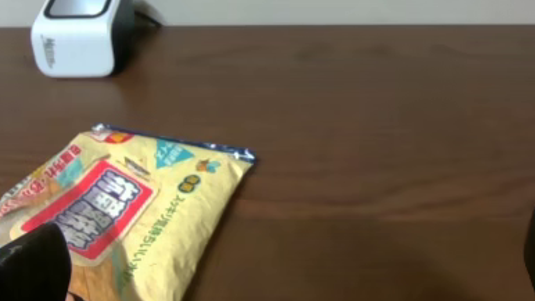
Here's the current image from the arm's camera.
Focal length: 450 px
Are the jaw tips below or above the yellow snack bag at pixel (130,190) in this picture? below
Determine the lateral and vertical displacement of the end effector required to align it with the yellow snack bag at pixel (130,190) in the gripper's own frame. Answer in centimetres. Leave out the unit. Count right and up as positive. [-10.1, -10.8]
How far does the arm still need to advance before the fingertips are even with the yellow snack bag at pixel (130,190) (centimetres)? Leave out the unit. 16.6
